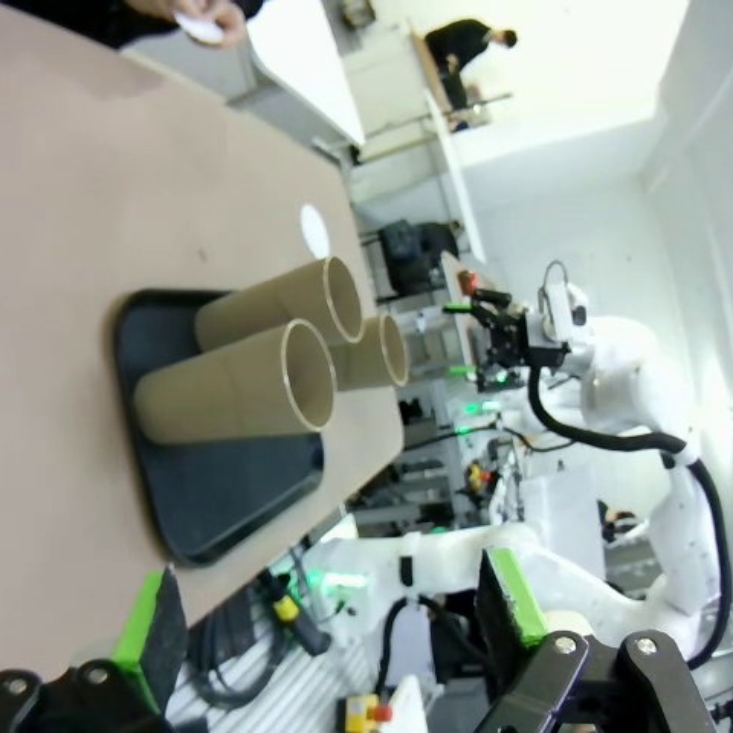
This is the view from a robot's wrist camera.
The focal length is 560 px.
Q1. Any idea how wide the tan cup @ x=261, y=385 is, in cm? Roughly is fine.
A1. Probably around 7 cm.

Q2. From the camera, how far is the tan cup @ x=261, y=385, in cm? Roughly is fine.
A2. Its depth is about 39 cm.

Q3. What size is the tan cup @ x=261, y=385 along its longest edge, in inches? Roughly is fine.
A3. Estimated 7 in.

